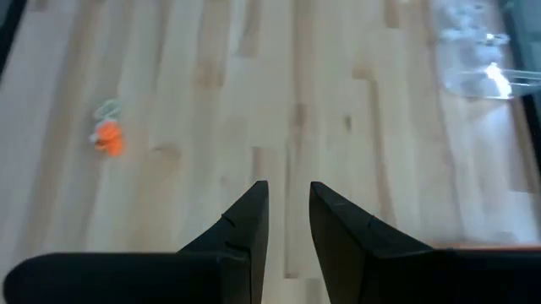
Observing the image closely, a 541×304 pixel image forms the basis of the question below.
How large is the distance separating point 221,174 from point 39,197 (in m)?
0.20

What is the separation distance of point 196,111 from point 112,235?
0.17 metres

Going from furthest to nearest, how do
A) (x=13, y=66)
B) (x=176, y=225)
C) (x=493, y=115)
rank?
(x=493, y=115) > (x=13, y=66) > (x=176, y=225)

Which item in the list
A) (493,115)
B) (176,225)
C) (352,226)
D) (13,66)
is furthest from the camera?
(493,115)

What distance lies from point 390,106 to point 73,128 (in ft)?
1.36

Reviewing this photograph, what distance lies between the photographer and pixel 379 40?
417 millimetres

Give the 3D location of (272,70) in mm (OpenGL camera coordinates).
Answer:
(6, 113, -383)

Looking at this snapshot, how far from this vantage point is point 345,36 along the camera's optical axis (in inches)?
16.22

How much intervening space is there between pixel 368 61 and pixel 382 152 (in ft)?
0.46

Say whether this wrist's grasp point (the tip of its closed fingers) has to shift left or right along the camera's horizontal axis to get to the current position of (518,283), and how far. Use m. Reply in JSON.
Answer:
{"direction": "right", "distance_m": 0.022}

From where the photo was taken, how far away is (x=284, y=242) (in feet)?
1.06

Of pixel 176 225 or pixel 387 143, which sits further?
pixel 387 143

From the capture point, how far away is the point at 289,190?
34.1 cm

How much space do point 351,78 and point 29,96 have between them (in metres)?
0.42

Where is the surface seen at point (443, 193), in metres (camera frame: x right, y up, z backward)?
(0.232, -0.056, -0.361)

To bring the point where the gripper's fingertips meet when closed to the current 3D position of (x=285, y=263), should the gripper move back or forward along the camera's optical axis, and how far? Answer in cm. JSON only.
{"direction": "forward", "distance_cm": 20.8}

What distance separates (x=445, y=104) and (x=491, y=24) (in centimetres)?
17.3

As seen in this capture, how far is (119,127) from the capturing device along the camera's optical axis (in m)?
0.34

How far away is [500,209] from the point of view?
0.36 m

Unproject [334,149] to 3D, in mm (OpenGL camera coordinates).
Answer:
(87, 2, -361)

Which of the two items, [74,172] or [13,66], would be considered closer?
[74,172]

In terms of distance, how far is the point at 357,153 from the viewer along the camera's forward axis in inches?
14.31

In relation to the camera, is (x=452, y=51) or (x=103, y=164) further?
(x=452, y=51)

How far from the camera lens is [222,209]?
0.33 metres

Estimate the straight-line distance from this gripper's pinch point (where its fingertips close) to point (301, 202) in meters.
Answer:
0.23

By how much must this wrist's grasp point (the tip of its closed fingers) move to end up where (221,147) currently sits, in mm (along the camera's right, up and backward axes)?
(-70, 24, -237)

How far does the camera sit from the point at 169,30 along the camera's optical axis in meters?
0.38
